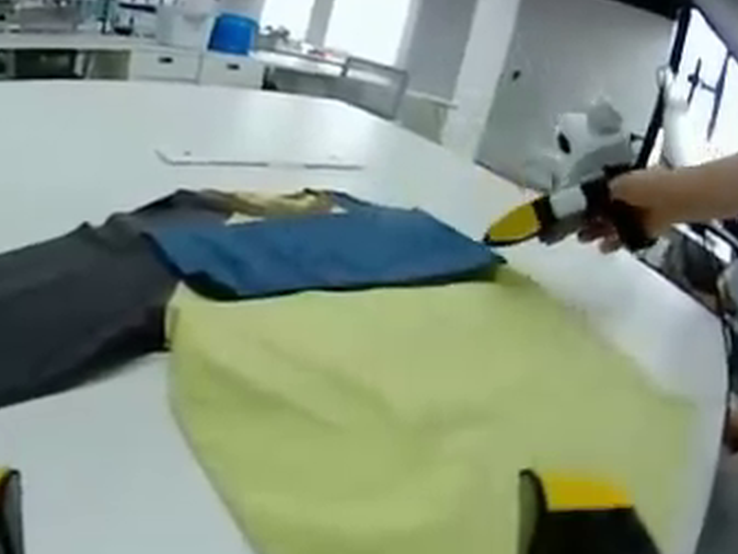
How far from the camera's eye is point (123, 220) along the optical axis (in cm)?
30.7

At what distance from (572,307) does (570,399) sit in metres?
0.171

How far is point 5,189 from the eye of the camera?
31.0 cm

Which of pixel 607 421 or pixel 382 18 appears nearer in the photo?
pixel 607 421

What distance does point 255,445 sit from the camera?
0.610ft

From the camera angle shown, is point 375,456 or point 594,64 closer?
point 375,456

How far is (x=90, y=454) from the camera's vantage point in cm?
15.1

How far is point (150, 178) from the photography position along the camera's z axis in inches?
16.34

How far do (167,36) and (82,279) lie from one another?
8.218 ft

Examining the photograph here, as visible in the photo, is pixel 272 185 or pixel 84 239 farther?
pixel 272 185

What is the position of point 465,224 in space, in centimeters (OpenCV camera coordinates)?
(12.3, -6.5, 57.3)

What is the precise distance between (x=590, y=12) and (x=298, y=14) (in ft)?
14.139

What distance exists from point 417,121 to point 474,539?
159.64 inches

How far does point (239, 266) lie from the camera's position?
0.297m

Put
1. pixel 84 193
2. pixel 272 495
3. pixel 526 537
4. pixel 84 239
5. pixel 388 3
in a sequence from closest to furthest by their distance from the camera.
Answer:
pixel 526 537
pixel 272 495
pixel 84 239
pixel 84 193
pixel 388 3

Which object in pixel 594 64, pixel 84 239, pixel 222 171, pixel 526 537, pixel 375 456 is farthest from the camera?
pixel 594 64

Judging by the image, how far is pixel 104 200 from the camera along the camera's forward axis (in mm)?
345

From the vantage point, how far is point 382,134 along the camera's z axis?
3.266ft

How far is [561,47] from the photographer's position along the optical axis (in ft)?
14.798

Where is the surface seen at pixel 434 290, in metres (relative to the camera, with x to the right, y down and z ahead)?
(0.054, 0.010, 0.373)

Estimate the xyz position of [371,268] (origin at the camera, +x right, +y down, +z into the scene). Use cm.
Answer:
(0.2, -0.7, 35.9)

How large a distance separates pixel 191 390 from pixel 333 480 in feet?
0.255

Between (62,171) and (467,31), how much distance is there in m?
4.515
